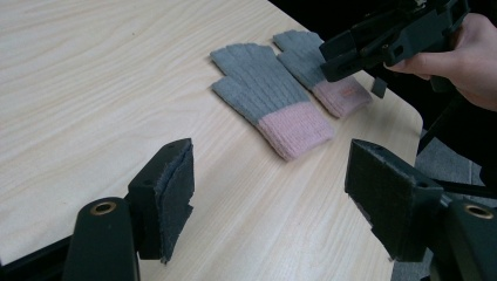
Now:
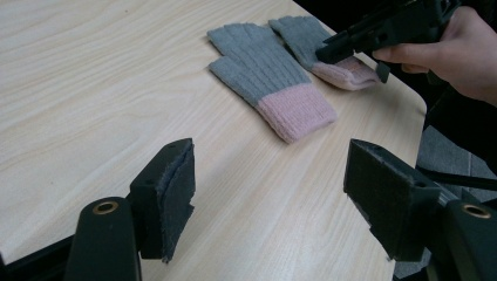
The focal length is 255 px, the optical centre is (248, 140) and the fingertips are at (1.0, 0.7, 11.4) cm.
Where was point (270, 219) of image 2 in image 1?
[270, 236]
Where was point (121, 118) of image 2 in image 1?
[129, 139]
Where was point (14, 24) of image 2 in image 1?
[29, 50]
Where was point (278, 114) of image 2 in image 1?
[277, 133]
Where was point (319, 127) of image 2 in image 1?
[317, 144]
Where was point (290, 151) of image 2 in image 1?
[289, 169]
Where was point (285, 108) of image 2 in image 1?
[284, 127]
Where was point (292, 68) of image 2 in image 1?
[291, 87]
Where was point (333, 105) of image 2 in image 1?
[330, 124]
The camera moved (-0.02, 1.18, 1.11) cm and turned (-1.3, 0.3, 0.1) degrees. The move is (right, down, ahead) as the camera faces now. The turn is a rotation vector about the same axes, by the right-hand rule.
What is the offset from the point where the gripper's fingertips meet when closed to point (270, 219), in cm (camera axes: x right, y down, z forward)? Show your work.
In image 1: (270, 236)
Lens distortion: small
Without the rotation = (270, 236) rotated by (1.3, -0.3, -0.1) degrees = (269, 229)
Disparity in y = 229 - 219 = 10 px
Pixels from centre = 229 - 140 = 89 px
Depth = (focal length * move down - pixels from centre * move ahead) / disparity = (255 * 1.18 - 89 * 1.11) / 10 = (300.9 - 98.79) / 10 = 202.11 / 10 = 20.2 cm
Right of the camera = (x - centre x) * depth / focal length = (270 - 248) * 20.2 / 255 = 1.7 cm
Down from the camera = (y - centre y) * depth / focal length = (219 - 140) * 20.2 / 255 = 6.3 cm
Offset = (right, down, depth) - fingertips = (1.7, 6.3, 20.2) - (1.0, 0.7, 11.4) = (0.7, 5.6, 8.8) cm
Would closing now pinch that exact spot? no
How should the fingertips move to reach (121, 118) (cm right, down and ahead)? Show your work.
In image 1: (129, 139)
Lens distortion: small
Without the rotation = (129, 139) rotated by (1.3, -0.3, -0.1) degrees = (127, 133)
Disparity in y = 133 - 118 = 15 px
Pixels from centre = 133 - 140 = -7 px
Depth = (focal length * move down - pixels from centre * move ahead) / disparity = (255 * 1.18 - (-7) * 1.11) / 15 = (300.9 - (-7.77)) / 15 = 308.67 / 15 = 20.6 cm
Right of the camera = (x - centre x) * depth / focal length = (121 - 248) * 20.6 / 255 = -10.3 cm
Down from the camera = (y - centre y) * depth / focal length = (118 - 140) * 20.6 / 255 = -1.8 cm
Offset = (right, down, depth) - fingertips = (-10.3, -1.8, 20.6) - (1.0, 0.7, 11.4) = (-11.3, -2.5, 9.2) cm
Would closing now pinch that exact spot? no
